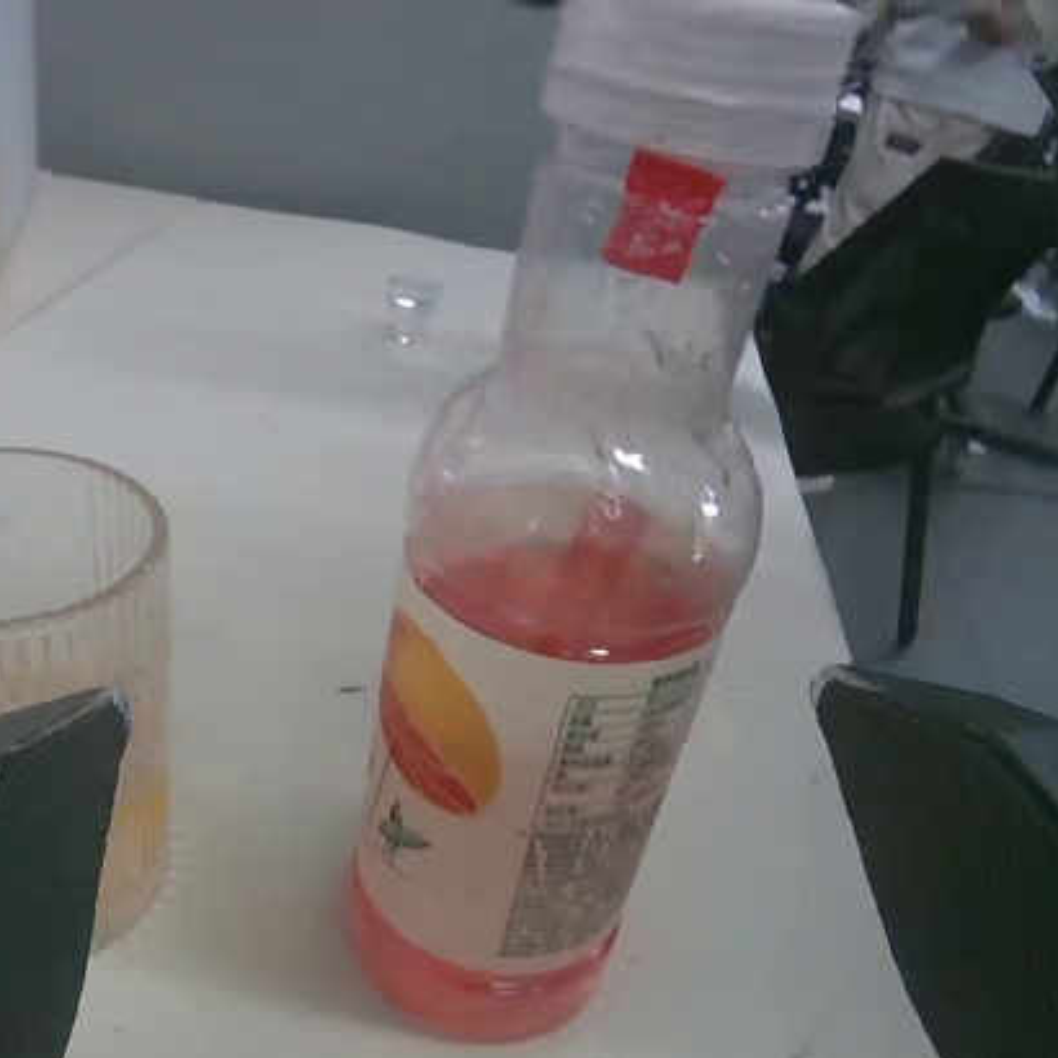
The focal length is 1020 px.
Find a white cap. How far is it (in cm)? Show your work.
Position in the image: (728, 83)
Endpoints: (545, 85), (837, 85)
Span in the image = 837 − 545 = 292 px
True span ≈ 3.7 cm
Distance = focal length × true span / span in the image = 1020 × 3.7 / 292 = 12.9 cm
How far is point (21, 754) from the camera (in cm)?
7.7
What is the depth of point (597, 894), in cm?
20.6
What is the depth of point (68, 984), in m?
0.082
